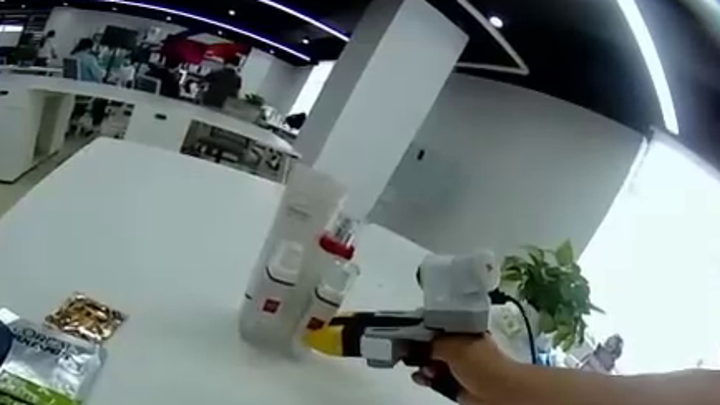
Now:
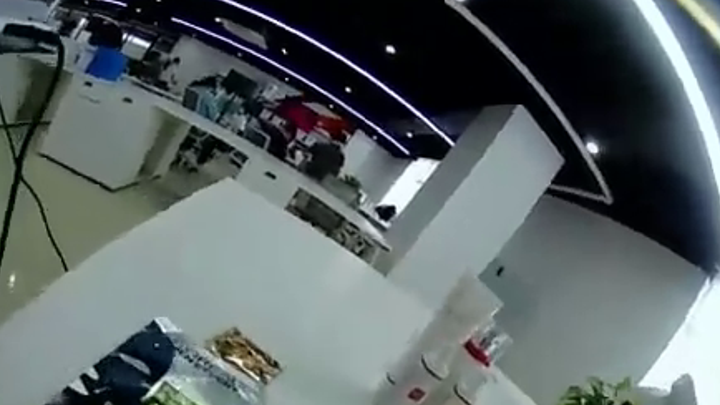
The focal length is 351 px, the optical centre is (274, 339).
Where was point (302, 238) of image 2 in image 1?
[178, 173]
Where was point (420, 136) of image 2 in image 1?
[317, 41]
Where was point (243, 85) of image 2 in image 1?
[123, 37]
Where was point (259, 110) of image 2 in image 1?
[147, 55]
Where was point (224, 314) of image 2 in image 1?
[74, 282]
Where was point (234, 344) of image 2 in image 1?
[74, 311]
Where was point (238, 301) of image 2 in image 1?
[83, 265]
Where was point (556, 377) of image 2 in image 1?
[500, 248]
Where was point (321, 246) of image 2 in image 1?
[200, 175]
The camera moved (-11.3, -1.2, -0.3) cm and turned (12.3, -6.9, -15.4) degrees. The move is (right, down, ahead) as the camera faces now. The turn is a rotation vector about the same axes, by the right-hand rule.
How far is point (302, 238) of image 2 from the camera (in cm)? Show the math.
In image 1: (178, 173)
Lens distortion: too large to triangulate
Estimated depth ~ 84.0 cm
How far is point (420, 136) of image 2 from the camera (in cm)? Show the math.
In image 1: (317, 41)
Lens distortion: too large to triangulate
Estimated depth ~ 471.1 cm
